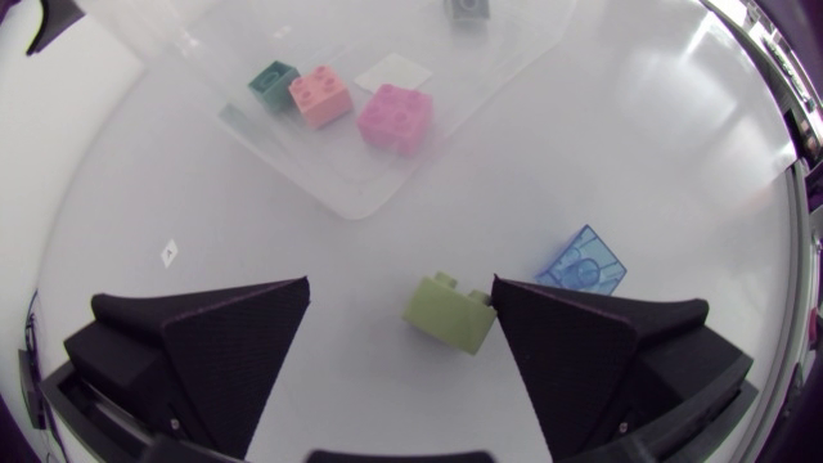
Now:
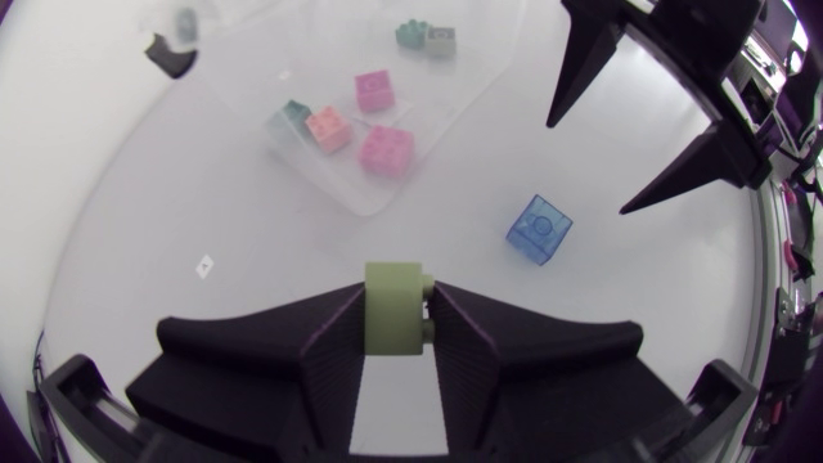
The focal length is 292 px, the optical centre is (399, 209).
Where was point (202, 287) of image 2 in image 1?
[165, 276]
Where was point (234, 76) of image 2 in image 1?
[234, 31]
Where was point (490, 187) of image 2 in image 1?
[524, 200]
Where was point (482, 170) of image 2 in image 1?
[517, 174]
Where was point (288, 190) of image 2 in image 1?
[263, 173]
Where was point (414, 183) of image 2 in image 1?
[422, 181]
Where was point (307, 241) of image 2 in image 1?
[276, 243]
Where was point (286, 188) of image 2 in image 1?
[261, 170]
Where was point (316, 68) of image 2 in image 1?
[323, 24]
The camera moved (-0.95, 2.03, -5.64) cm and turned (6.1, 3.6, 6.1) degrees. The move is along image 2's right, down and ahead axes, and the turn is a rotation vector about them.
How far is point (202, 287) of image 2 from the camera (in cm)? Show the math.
In image 1: (165, 276)
Lens distortion: too large to triangulate
Depth by eye ≈ 19.5 cm
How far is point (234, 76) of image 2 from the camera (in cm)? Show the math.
In image 1: (234, 31)
Lens distortion: too large to triangulate
Depth by eye ≈ 32.8 cm
